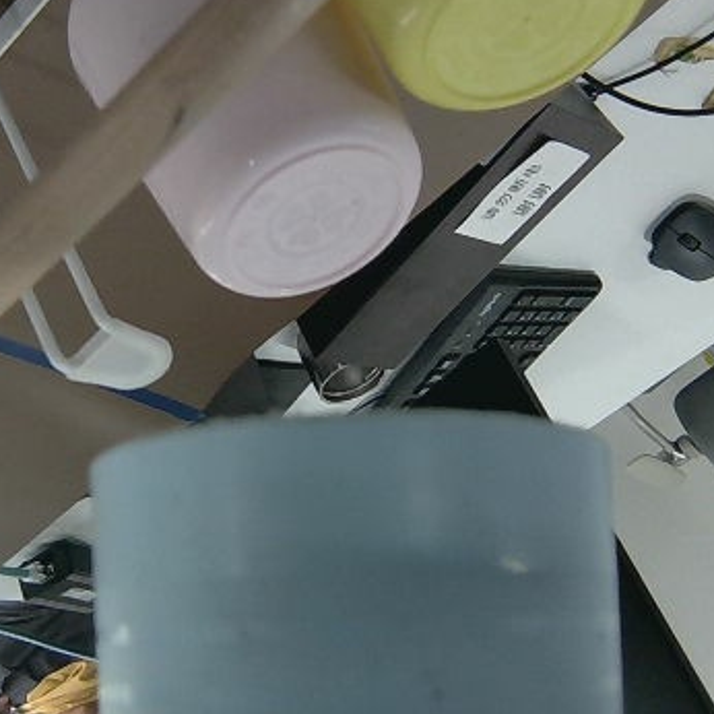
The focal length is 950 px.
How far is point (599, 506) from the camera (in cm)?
12.2
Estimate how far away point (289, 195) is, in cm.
20.6
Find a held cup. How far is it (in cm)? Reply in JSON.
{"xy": [355, 605], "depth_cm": 10.0}
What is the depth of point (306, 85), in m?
0.201
